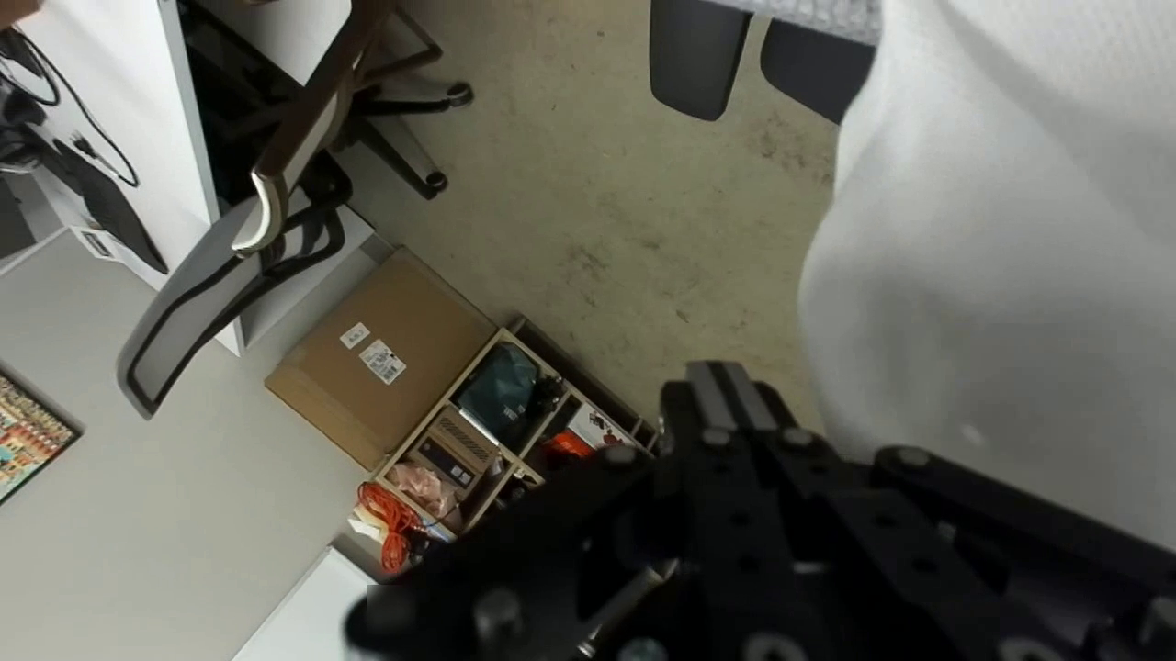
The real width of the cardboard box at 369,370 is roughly 0.45 m.
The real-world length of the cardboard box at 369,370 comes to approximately 0.66 m.
